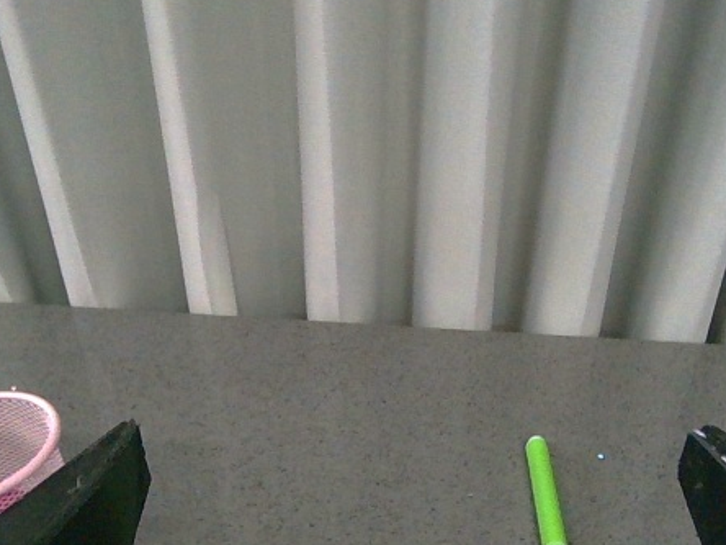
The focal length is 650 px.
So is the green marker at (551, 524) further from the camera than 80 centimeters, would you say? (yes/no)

no

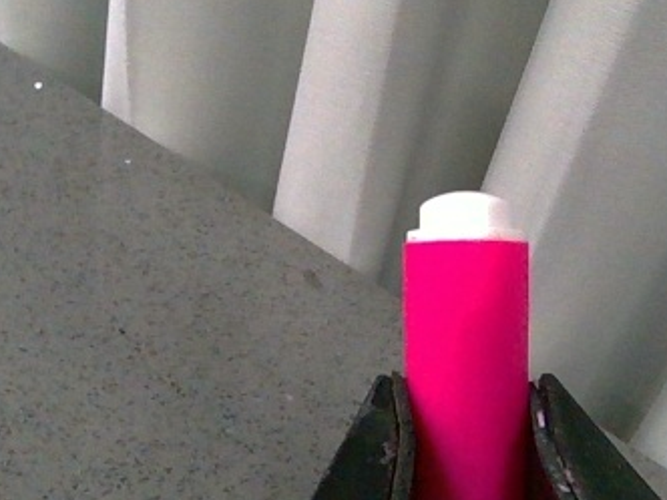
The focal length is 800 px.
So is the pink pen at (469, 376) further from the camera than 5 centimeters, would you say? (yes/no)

yes

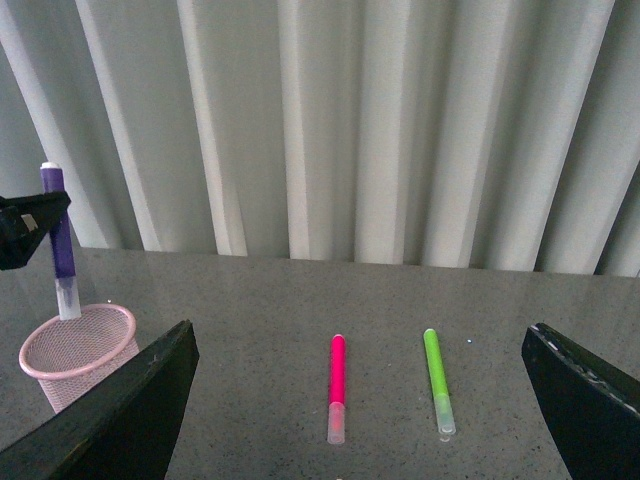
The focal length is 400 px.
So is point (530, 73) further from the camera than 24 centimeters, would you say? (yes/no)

yes

